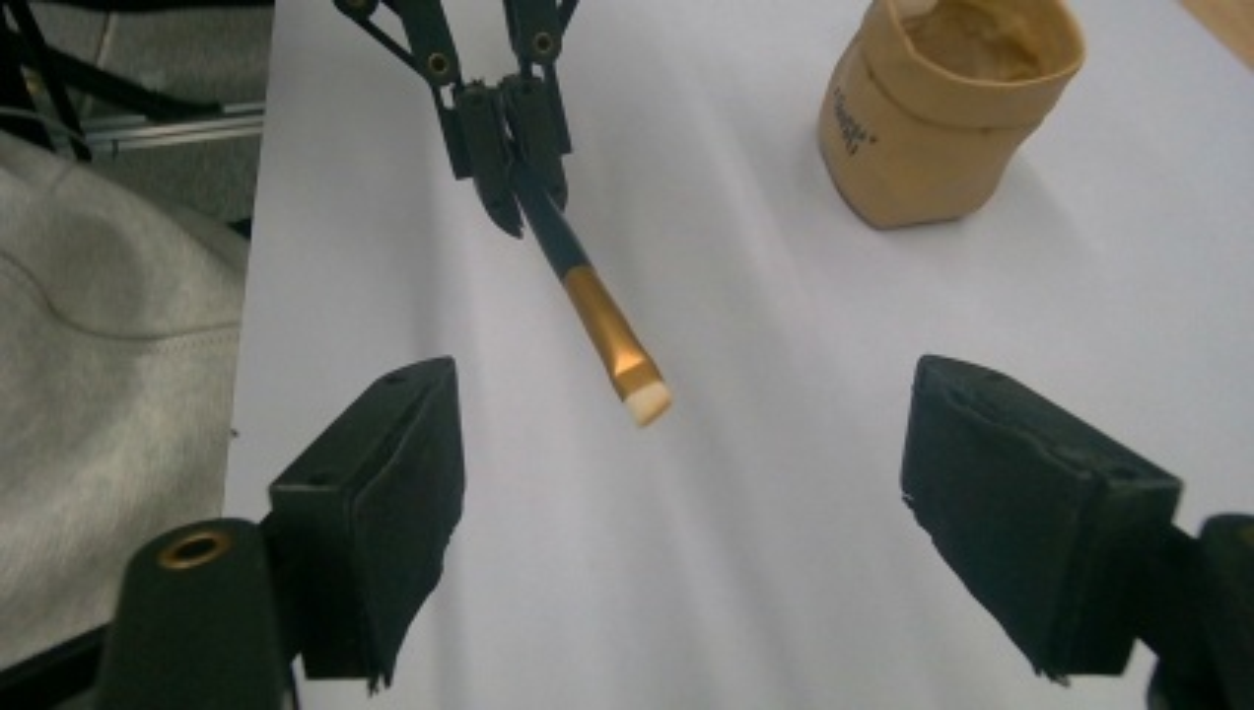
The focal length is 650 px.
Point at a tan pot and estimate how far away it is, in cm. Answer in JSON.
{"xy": [900, 149], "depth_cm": 24.3}
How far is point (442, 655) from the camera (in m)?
0.192
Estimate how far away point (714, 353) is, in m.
0.245
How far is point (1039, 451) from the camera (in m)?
0.070
